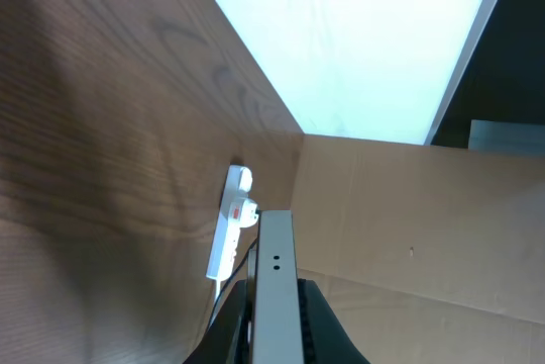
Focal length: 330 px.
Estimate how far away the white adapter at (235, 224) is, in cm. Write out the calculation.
Real size ~ 20.6 cm
Opposite edges: (224, 279), (248, 169)
Size in the image = sqrt((248 - 224)**2 + (279 - 169)**2) = 113 px
Depth = focal length * real size / size in the image = 330 * 20.6 / 113 = 60.2 cm
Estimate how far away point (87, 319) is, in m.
0.35
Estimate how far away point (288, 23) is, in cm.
52.1
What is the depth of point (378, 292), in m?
0.87
